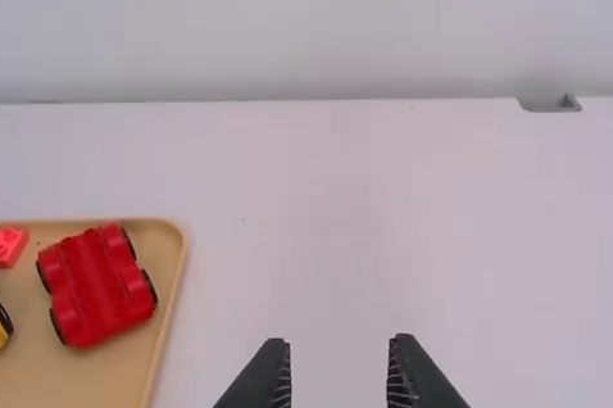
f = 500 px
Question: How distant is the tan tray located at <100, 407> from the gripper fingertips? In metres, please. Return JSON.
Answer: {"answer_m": 0.263}

